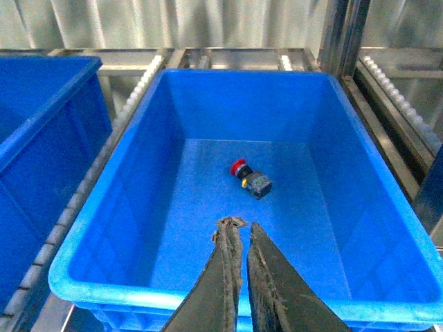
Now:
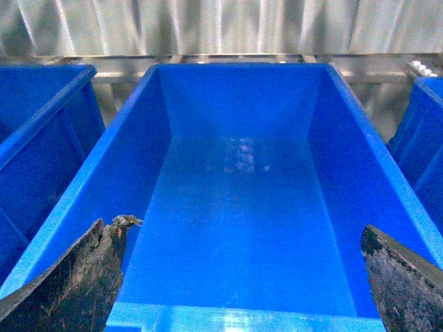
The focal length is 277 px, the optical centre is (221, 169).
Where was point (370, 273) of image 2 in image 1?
on the gripper
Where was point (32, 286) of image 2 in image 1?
on the gripper
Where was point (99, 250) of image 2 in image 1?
on the gripper
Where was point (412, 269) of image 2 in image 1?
on the gripper
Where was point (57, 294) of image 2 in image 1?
on the gripper
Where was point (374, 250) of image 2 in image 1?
on the gripper
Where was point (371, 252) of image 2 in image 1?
on the gripper
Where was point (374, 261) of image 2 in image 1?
on the gripper
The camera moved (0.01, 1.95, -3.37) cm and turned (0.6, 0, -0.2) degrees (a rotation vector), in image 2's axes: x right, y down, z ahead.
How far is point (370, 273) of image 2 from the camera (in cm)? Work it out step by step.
Match in image 1: it moves with the camera, so can't triangulate
Depth by eye ≈ 9.0 cm
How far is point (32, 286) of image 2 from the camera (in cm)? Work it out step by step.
Match in image 1: it moves with the camera, so can't triangulate
Depth by eye ≈ 6.3 cm
